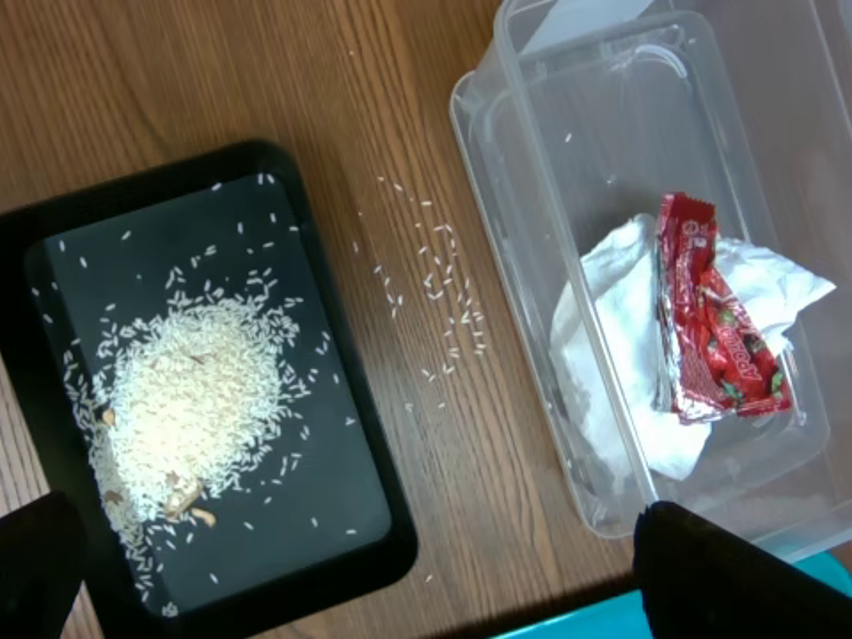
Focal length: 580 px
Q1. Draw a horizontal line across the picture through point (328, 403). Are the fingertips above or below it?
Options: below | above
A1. below

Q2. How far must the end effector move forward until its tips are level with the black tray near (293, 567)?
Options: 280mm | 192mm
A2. 192mm

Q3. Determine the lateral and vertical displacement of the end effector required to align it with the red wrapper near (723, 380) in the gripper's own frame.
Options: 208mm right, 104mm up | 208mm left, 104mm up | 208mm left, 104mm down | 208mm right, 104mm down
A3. 208mm right, 104mm down

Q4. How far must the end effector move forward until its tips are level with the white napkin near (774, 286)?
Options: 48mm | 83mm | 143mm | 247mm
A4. 247mm

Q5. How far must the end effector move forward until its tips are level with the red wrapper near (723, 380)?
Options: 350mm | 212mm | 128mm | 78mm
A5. 212mm

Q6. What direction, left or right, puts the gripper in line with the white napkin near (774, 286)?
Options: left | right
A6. right

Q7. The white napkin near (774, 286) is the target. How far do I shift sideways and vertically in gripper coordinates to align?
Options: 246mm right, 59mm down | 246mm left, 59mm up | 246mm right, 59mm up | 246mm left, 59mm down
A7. 246mm right, 59mm down

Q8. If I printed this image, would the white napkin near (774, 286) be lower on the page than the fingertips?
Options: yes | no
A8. no

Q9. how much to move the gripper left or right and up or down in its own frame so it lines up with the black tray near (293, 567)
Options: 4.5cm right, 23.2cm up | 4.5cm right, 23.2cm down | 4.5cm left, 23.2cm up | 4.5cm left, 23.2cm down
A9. 4.5cm left, 23.2cm down

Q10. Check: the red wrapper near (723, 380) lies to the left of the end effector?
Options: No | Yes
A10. No

